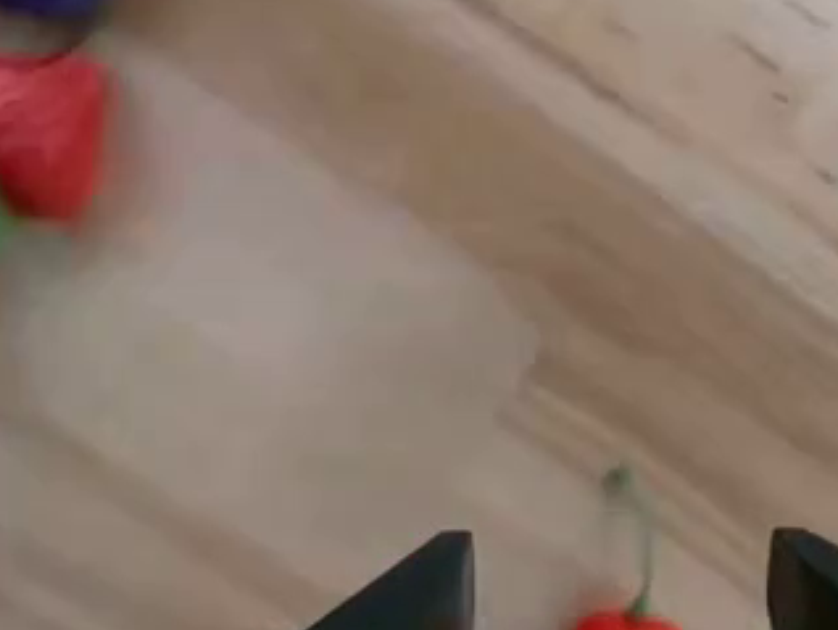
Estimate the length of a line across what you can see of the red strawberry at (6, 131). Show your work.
True size ≈ 2.6 cm
Opposite edges: (6, 59), (6, 199)
Size in pixels = 199 − 59 = 140 px
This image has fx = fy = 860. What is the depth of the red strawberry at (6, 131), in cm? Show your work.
Distance = focal length × true size ÷ size in pixels = 860 × 2.6 ÷ 140 = 16.0 cm
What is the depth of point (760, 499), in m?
0.195
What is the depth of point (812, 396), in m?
0.194
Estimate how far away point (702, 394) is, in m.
0.192
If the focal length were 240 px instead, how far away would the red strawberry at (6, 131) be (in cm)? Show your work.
Distance = focal length × true size ÷ size in pixels = 240 × 2.6 ÷ 140 = 4.5 cm
